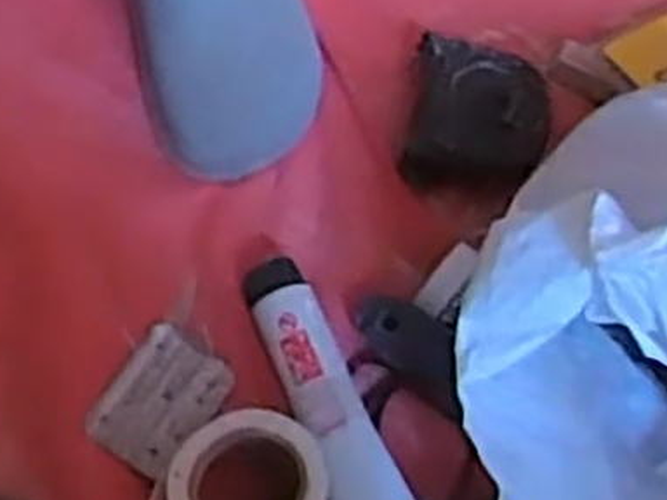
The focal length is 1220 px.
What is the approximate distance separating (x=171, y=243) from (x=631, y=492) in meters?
0.28

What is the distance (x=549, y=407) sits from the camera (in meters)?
0.60

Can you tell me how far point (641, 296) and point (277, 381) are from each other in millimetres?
209

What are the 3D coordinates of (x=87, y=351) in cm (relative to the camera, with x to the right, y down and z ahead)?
(-13.5, 5.6, 66.4)

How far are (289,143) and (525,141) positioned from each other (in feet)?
0.45

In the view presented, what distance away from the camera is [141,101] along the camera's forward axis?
721mm

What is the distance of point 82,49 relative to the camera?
73.4cm

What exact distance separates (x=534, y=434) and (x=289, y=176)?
0.23 meters

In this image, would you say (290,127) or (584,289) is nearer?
(584,289)

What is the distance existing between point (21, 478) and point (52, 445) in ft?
0.08

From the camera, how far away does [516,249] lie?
58.2 cm

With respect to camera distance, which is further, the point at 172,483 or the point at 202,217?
the point at 202,217

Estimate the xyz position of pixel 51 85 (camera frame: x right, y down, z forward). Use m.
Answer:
(-0.169, -0.098, 0.724)

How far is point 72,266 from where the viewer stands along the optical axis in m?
0.68

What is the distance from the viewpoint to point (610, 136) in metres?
0.62

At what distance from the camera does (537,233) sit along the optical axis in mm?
578

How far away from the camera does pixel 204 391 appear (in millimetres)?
666

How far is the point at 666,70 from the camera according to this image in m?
0.77

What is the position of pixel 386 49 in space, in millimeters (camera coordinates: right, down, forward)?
(31, -123, 764)

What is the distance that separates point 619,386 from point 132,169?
0.968 feet
